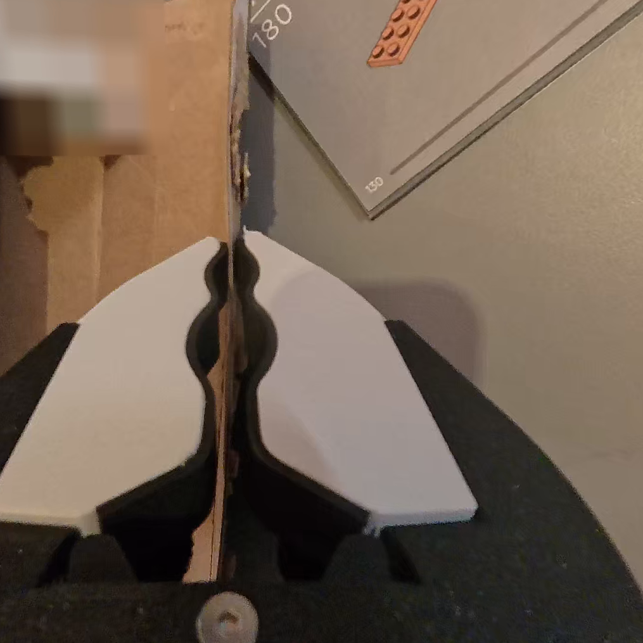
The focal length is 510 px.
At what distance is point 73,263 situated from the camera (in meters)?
0.18

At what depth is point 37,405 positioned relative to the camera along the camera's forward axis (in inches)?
2.89

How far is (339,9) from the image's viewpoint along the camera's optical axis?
14.4cm

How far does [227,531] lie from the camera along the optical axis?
0.587 feet

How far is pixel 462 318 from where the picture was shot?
150mm

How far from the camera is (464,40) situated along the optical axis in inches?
5.31

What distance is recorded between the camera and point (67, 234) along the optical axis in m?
0.17

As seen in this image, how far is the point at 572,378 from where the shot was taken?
0.471 ft

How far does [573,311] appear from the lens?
0.462 ft

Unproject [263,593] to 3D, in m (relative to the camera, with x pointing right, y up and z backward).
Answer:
(-0.007, -0.027, -0.055)
